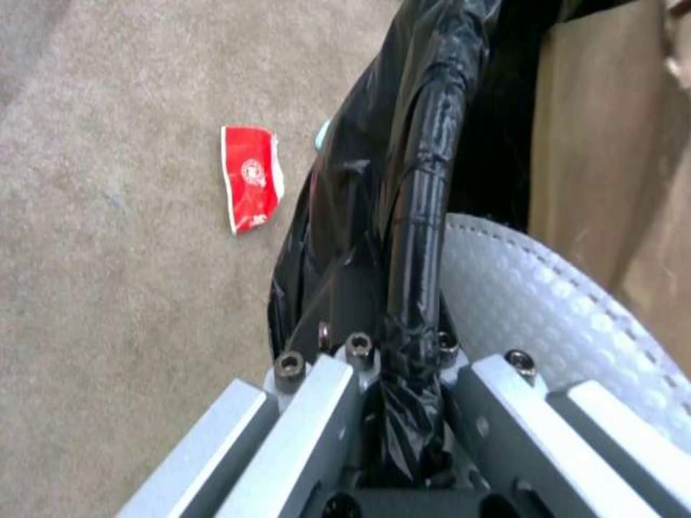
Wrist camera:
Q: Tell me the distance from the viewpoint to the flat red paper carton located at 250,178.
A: approximately 634 millimeters
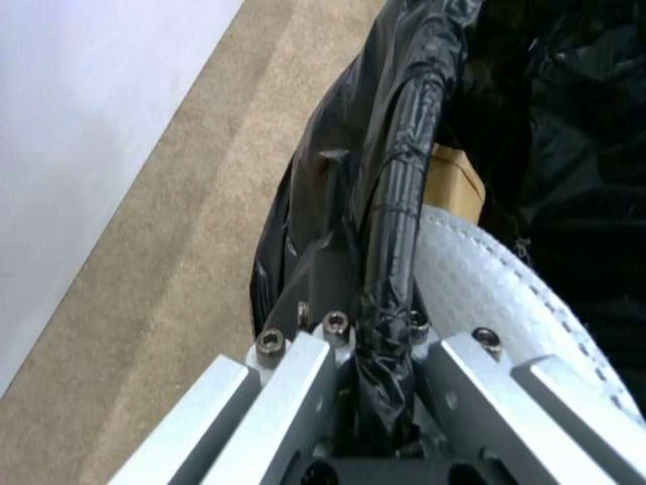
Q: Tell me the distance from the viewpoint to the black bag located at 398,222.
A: approximately 84 millimeters
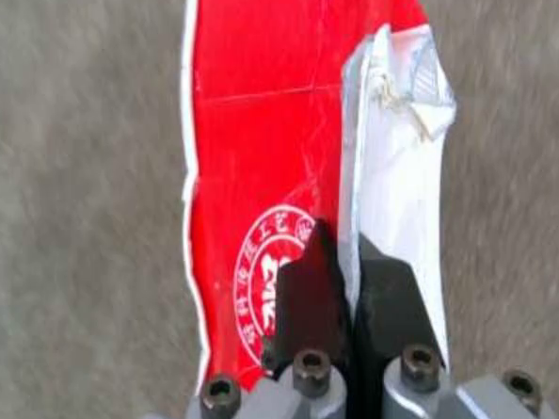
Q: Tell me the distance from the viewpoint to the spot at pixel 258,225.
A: approximately 139 millimeters
